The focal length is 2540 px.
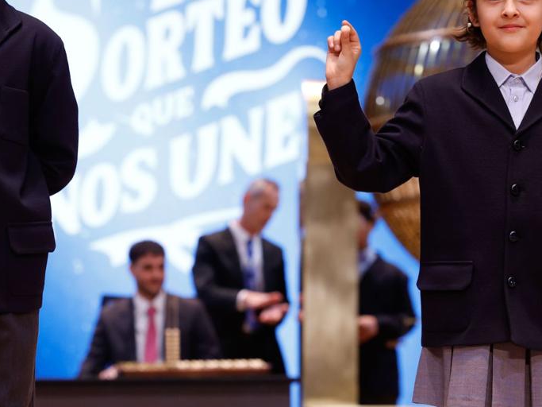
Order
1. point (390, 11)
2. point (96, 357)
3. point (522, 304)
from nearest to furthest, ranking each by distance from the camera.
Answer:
point (522, 304) → point (96, 357) → point (390, 11)

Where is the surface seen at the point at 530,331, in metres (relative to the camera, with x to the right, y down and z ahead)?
(0.46, 0.23, 4.49)

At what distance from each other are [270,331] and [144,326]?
0.88 meters

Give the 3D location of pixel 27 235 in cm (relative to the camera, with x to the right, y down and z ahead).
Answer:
(-44, 6, 454)

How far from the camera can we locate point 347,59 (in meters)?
4.65

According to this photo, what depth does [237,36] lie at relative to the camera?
14471 millimetres

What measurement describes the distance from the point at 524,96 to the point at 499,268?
0.39 m

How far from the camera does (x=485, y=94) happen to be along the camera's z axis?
4748mm

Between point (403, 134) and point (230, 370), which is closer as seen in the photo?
point (403, 134)

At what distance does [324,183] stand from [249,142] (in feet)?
21.8

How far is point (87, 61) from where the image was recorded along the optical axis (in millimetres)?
14316

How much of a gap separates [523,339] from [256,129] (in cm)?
996

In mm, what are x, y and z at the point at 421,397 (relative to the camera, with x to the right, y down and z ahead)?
(275, 352, 4637)

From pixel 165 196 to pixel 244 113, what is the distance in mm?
653

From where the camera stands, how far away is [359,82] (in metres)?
14.2

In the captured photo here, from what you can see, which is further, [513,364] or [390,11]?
[390,11]

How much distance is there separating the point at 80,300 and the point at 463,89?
952 centimetres

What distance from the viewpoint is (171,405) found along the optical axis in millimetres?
7240

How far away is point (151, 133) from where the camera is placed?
14388 millimetres

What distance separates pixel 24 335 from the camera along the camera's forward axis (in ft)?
15.0

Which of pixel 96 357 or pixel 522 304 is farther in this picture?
pixel 96 357

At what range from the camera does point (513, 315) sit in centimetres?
448

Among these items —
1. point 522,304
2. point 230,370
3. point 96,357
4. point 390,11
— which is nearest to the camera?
point 522,304
